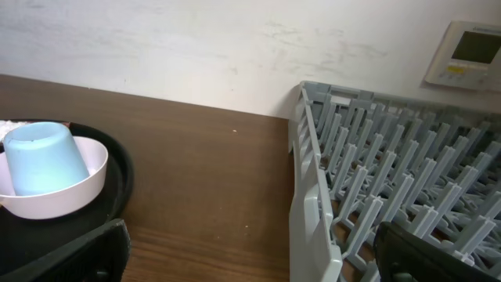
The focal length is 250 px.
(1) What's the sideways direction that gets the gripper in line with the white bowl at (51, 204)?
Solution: left
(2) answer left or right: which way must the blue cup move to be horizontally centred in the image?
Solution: right
